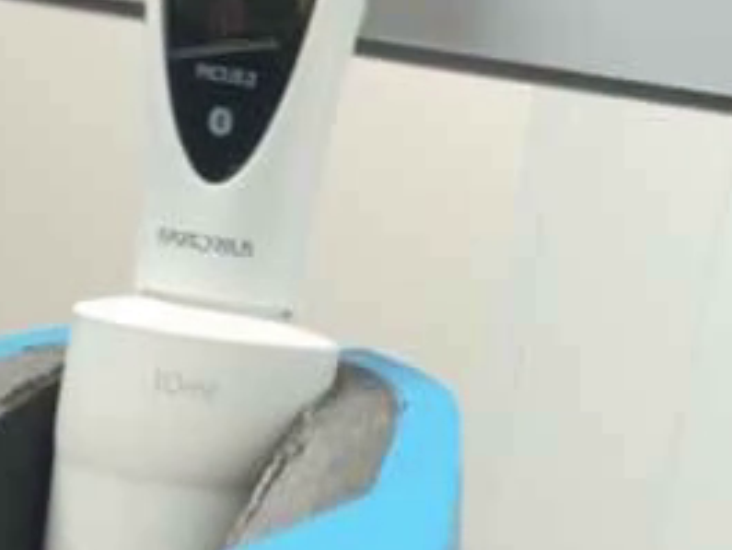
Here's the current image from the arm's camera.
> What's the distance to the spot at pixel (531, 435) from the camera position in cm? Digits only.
44.7
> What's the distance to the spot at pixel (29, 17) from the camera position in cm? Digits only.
92.8
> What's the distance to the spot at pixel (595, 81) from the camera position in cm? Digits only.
19.9
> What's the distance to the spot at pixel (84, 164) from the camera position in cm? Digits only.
93.4
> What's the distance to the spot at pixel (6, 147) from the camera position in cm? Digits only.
94.2
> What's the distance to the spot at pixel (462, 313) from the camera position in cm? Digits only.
86.9
